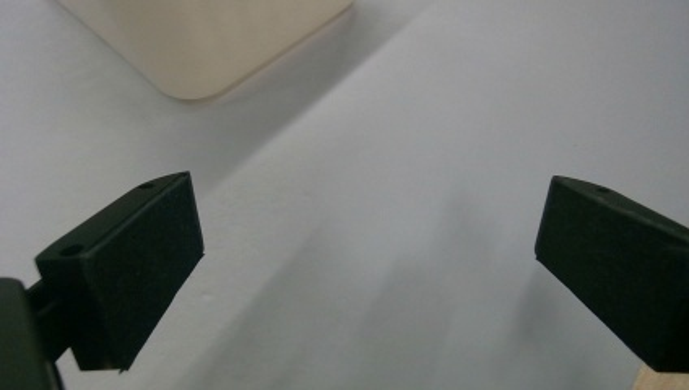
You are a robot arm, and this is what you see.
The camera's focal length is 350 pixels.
Is the distance from the camera to point [142, 242] greater than the distance to the container located at [202, 41]?
Answer:
no
is point [413, 340] closer than 18 centimetres to the camera
Answer:
yes
please estimate depth for point [116, 281]
Use cm.
Answer:
6.3
